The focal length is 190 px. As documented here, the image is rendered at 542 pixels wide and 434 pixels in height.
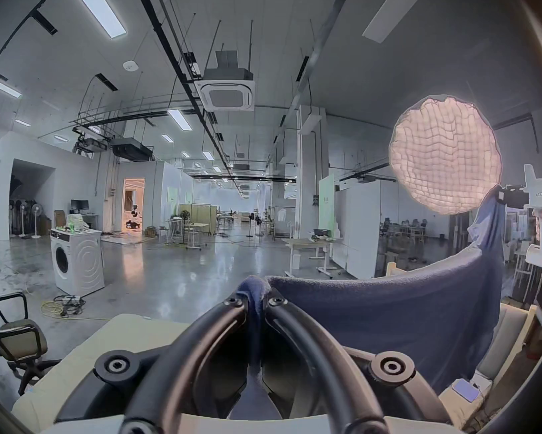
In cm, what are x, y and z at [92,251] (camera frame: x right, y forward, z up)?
(-231.5, 172.2, -50.7)

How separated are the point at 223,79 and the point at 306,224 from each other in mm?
5015

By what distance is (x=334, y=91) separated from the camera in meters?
5.097

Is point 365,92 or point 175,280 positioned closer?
point 175,280

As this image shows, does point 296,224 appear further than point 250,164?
No

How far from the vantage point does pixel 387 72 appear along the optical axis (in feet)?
11.931

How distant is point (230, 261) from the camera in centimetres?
447.7

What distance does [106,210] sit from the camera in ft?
17.417

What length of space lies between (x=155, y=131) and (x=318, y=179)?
6716 millimetres

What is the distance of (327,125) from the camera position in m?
6.924

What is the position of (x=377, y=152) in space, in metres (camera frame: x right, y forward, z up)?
(4.857, 7.445, 2.817)

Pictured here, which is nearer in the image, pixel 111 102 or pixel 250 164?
pixel 111 102

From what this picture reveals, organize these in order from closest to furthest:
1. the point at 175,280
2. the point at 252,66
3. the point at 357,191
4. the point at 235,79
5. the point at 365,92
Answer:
the point at 235,79 < the point at 175,280 < the point at 357,191 < the point at 252,66 < the point at 365,92

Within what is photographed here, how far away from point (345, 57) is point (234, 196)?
245.33 inches

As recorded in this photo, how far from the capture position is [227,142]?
795.6cm

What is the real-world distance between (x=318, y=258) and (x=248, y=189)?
13.317 feet

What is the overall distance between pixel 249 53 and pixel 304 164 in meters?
4.003

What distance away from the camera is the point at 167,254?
14.674 feet

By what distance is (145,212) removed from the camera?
6.079 metres

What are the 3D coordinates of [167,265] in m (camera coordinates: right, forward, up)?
(-2.237, 3.659, -1.093)

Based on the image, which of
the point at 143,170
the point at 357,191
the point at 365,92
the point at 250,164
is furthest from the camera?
the point at 250,164

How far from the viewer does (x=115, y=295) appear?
75.94 inches

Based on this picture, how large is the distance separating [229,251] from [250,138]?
16.964ft
